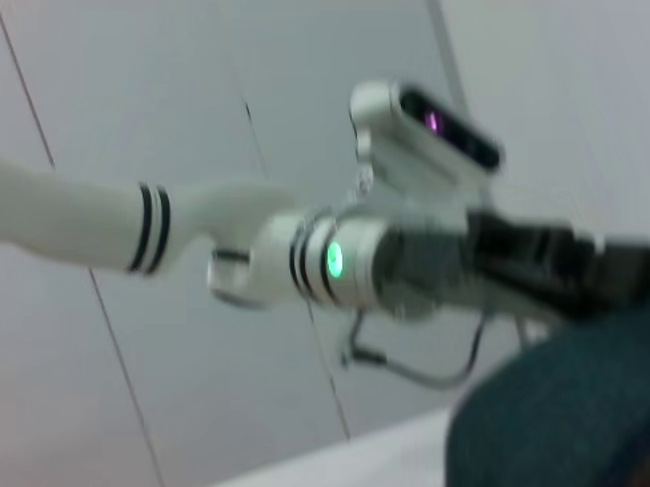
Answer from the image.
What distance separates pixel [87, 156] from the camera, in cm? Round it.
about 133 centimeters
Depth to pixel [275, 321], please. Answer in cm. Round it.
about 138 centimeters
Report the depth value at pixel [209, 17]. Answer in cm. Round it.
about 131 centimeters
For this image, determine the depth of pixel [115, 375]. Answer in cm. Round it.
about 138 centimeters
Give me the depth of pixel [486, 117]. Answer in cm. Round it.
about 121 centimeters
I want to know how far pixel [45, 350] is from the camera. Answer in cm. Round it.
about 138 centimeters
